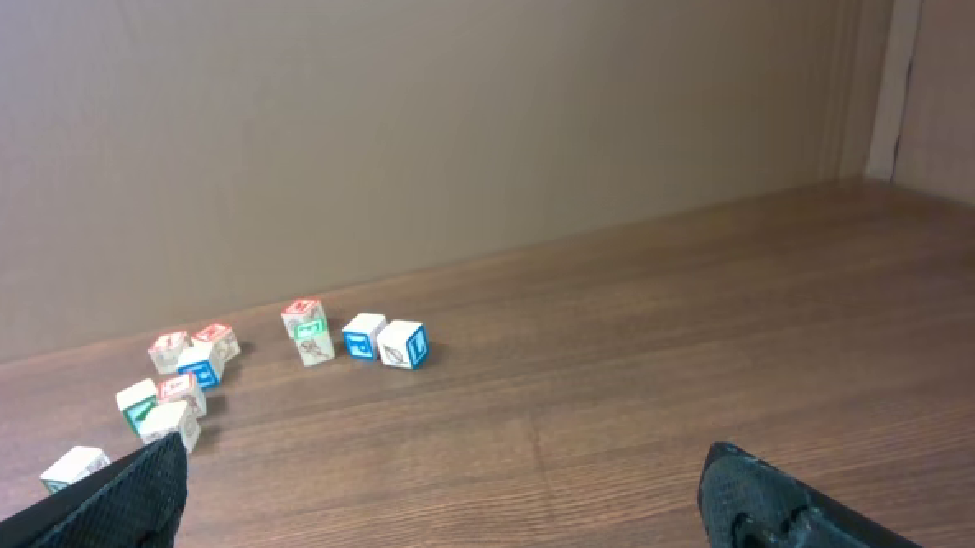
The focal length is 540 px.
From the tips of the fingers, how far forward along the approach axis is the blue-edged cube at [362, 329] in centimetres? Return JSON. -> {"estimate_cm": 34}
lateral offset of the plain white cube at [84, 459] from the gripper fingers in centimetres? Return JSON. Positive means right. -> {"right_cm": -26}
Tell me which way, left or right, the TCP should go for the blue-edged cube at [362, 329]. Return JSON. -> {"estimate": "left"}
